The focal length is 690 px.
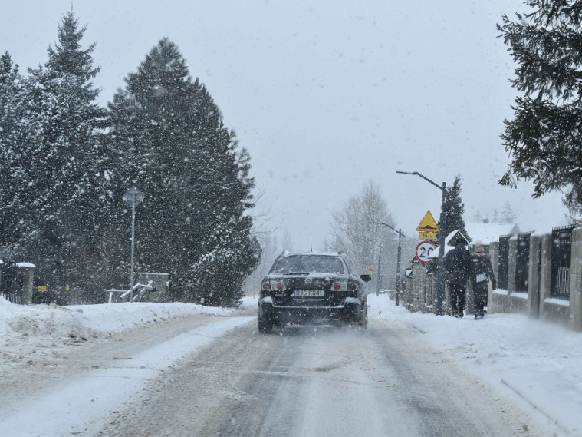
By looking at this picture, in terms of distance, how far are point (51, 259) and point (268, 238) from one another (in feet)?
132

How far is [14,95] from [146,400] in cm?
3204

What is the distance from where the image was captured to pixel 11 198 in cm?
3222

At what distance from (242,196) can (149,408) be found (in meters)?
36.4

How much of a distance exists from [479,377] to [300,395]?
2.23 metres

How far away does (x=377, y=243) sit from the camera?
7776 centimetres

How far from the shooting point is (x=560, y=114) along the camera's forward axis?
11.2 meters

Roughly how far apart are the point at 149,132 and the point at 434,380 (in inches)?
1356

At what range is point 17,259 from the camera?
31.7m

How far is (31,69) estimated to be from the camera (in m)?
37.7

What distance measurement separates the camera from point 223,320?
15.1 m

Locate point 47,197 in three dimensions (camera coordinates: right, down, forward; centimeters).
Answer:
(-1153, -98, 3258)

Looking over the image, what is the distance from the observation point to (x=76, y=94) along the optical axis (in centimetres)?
3808

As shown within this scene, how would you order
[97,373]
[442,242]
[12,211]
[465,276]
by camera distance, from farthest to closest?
[12,211] → [442,242] → [465,276] → [97,373]

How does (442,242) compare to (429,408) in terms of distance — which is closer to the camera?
(429,408)

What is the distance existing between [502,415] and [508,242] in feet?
40.1

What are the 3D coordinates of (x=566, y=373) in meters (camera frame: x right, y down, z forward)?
(2.78, 1.57, 6.90)

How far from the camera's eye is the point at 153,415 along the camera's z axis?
17.3ft

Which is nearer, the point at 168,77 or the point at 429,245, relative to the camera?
the point at 429,245

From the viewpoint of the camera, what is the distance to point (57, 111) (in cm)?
3373

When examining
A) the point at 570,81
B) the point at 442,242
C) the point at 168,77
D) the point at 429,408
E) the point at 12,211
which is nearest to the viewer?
the point at 429,408

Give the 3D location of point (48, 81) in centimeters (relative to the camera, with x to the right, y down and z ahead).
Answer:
(-1246, -702, 3543)

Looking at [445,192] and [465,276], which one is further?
[445,192]
